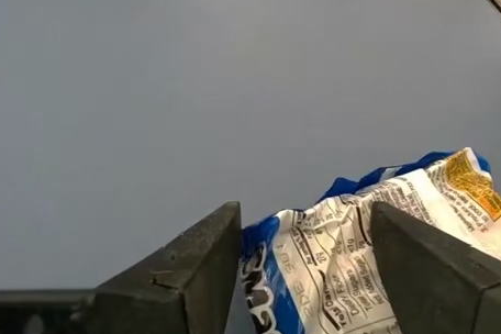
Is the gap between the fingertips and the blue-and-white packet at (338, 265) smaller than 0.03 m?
Yes.
